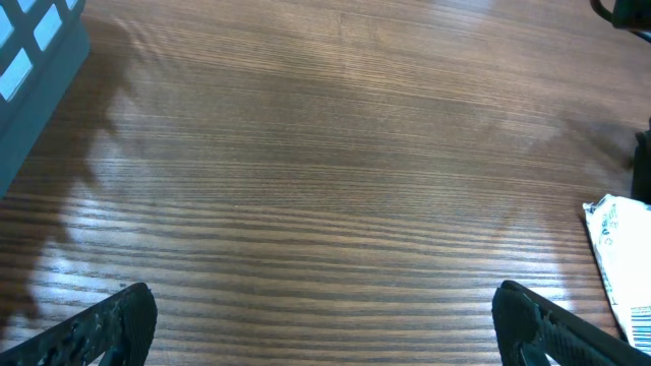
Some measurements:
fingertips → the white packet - 26 centimeters
